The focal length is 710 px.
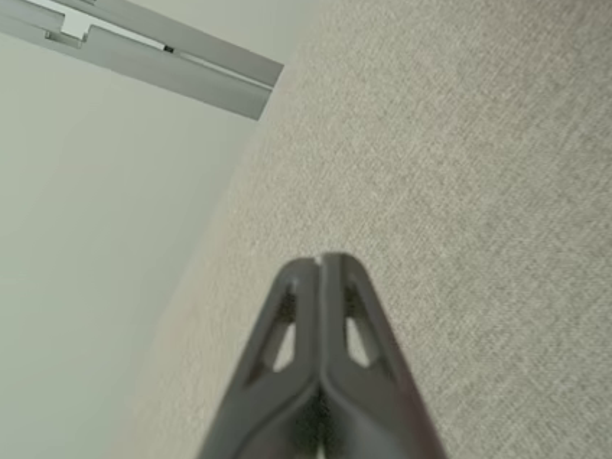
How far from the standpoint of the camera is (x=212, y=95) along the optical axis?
31.20 inches

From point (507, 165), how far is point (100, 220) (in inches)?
27.36

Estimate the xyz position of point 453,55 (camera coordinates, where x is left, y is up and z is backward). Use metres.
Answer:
(-0.055, 0.066, -0.268)

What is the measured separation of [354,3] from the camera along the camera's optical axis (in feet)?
1.222

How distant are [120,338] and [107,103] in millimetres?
342

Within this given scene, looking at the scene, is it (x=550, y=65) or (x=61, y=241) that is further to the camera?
(x=61, y=241)

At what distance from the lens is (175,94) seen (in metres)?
0.782

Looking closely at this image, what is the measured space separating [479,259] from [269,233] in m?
0.175

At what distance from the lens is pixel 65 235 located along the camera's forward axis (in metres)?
0.847

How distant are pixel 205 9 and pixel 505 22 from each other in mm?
561

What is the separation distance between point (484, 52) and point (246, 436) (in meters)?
0.209

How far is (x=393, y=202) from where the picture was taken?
0.905 ft

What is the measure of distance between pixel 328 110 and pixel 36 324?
677mm

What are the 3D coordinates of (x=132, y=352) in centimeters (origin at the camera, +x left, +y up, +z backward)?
(23.9, -16.9, -96.9)

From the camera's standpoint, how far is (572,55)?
212 mm

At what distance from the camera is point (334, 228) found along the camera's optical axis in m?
0.313

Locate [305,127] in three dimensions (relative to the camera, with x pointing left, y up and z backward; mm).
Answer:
(1, 55, -384)

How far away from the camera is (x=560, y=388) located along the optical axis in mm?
185

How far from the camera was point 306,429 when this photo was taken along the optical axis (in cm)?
7.8
